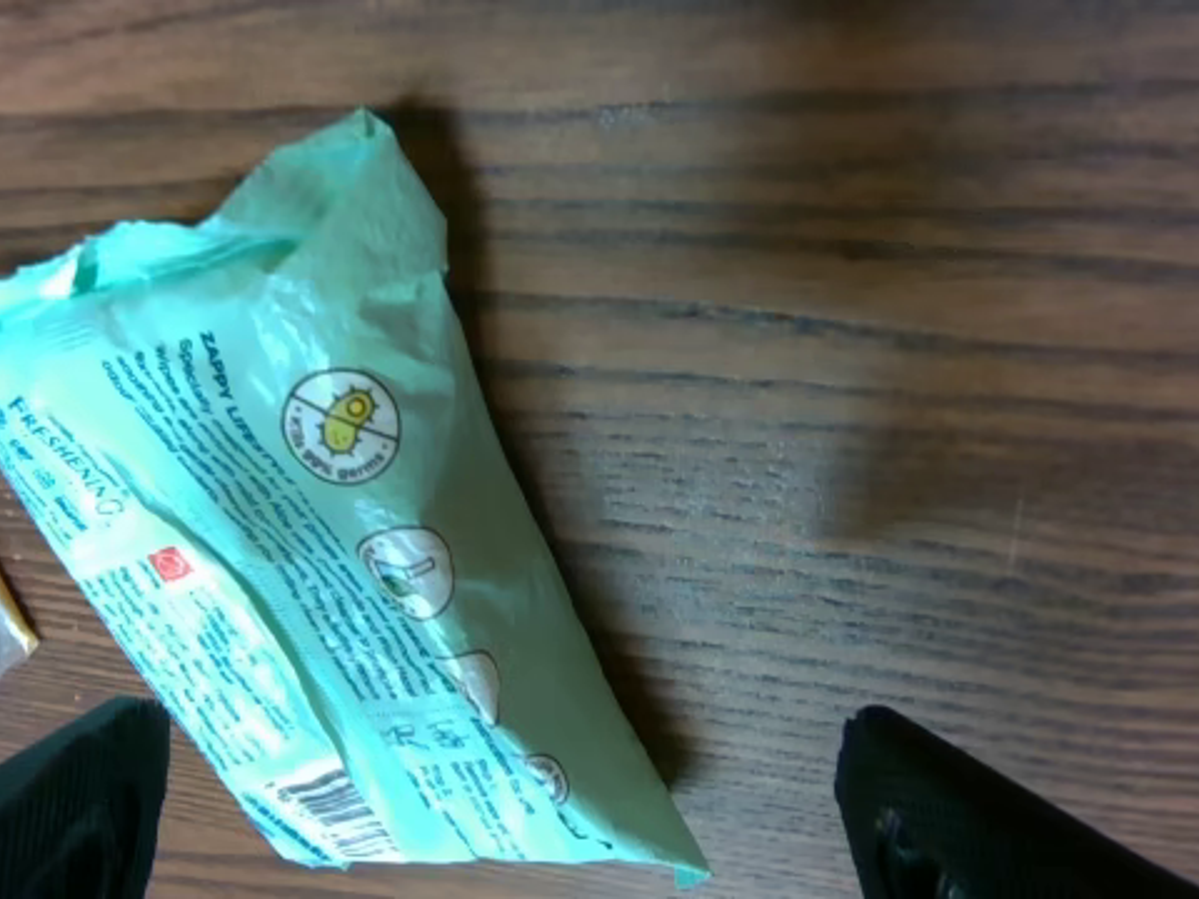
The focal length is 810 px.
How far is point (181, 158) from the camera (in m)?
0.108
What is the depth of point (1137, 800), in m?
0.118
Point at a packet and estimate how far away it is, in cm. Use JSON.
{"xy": [206, 375], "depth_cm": 8.9}
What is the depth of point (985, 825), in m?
0.067
